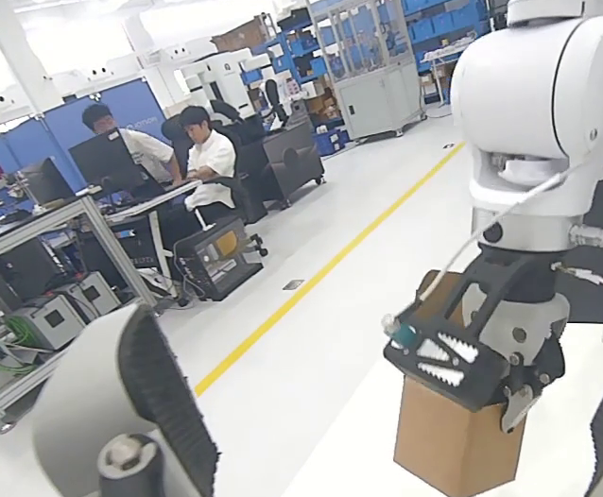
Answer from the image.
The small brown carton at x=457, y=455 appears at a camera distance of 12.7 in.
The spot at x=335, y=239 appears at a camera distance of 138.8 in.
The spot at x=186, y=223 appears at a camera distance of 138.1 in.
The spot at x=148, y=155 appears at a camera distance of 136.8 in.
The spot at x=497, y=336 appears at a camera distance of 12.0 in.
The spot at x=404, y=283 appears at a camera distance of 96.7 in.
